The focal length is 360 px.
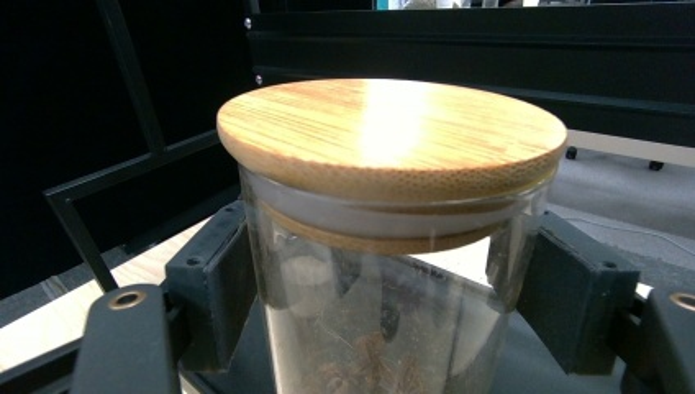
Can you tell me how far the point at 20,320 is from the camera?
319mm

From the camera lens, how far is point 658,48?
0.172 metres

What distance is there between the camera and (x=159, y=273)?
36.5cm

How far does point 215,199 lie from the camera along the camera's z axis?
1521 millimetres

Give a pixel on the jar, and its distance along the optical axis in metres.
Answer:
(386, 247), 0.050 metres

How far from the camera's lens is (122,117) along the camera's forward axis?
1.047 meters

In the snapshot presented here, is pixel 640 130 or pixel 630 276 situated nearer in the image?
pixel 630 276

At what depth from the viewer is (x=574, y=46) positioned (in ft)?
0.626

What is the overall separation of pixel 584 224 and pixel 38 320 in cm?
171.1

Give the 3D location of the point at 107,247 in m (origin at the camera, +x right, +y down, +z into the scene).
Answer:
(-0.831, 0.173, 1.226)

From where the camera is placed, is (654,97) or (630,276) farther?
(654,97)

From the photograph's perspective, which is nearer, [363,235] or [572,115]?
[363,235]

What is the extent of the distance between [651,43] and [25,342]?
0.479 m

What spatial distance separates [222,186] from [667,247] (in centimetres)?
176.2

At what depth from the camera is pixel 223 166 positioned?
150.4 centimetres

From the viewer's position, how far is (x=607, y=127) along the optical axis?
7.84 inches

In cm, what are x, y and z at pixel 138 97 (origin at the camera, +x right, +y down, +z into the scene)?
(-15.6, -7.4, 26.4)

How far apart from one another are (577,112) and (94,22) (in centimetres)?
113.7
